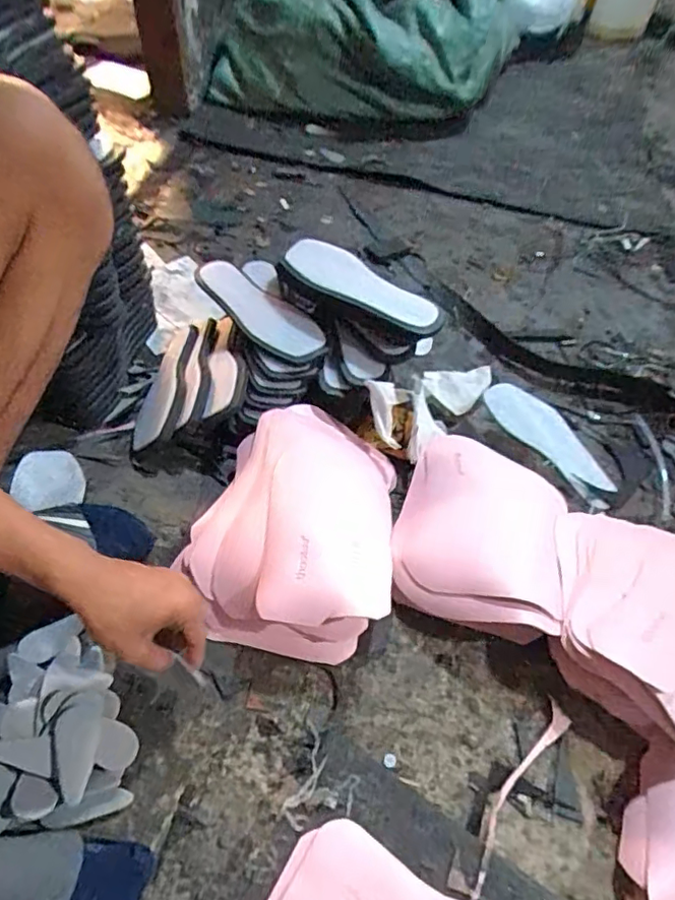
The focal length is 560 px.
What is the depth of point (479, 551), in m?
0.623
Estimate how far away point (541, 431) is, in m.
0.824
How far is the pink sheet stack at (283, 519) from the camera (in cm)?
65.1
